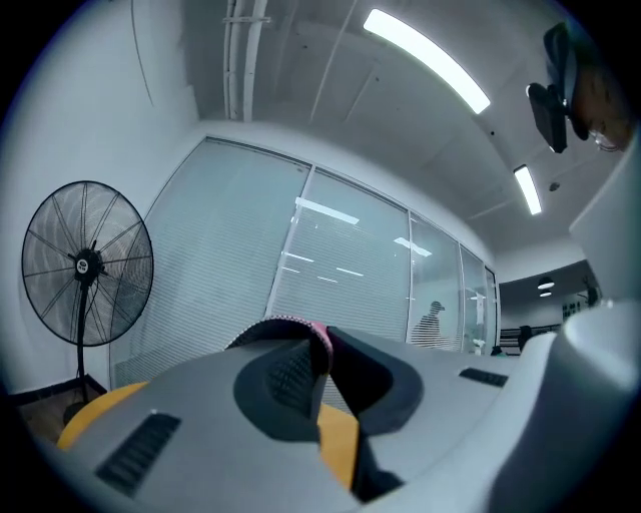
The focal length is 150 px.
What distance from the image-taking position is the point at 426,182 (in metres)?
1.797

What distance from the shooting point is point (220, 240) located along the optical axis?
81.6cm

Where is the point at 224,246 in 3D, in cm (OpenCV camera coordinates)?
(-57.6, -5.8, 81.6)

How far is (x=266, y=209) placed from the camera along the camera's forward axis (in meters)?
0.963

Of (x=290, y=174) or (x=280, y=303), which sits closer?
(x=280, y=303)

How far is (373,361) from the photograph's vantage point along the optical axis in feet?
0.206

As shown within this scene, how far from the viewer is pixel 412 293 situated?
1.166 metres

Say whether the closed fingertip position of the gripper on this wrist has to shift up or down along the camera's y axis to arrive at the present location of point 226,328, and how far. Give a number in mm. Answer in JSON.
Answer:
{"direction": "down", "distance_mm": 341}

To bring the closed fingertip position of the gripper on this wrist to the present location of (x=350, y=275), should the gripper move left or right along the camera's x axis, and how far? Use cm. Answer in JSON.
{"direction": "right", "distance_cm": 19.4}

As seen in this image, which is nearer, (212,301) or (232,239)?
(212,301)

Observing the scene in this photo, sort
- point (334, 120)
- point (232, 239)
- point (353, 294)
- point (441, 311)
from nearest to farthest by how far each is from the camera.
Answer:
point (232, 239) → point (353, 294) → point (441, 311) → point (334, 120)

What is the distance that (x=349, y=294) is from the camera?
0.987 meters

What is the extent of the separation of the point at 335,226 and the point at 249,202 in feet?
2.041

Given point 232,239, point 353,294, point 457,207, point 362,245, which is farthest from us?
point 457,207

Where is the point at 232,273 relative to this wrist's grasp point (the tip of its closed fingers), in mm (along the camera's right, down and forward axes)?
(-515, 42, 687)

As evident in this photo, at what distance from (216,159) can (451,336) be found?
2.793 metres

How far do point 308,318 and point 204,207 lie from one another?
977 millimetres

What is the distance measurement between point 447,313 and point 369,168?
175.6cm

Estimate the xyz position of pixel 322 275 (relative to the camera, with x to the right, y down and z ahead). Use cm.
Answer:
(0.7, 11.9, 96.3)

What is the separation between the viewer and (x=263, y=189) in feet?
3.258

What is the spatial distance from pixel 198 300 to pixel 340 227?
1.030 metres

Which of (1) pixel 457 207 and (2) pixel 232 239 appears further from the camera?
(1) pixel 457 207

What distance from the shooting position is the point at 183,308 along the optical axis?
0.650 meters

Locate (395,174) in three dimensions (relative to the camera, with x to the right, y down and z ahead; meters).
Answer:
(0.882, -0.973, 1.561)

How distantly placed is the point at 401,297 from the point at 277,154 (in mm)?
1560

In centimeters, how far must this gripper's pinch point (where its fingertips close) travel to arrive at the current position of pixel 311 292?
82.3

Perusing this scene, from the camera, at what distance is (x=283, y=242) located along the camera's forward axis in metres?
0.942
